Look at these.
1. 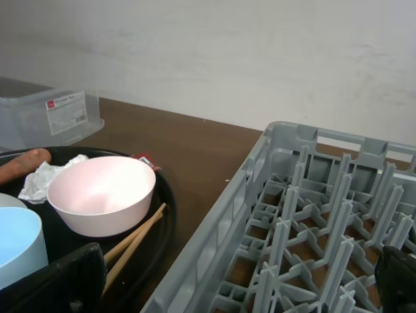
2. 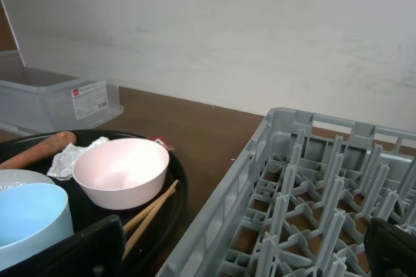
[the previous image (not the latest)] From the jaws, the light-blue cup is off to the left as seen in the photo.
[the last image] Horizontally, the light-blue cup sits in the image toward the left.
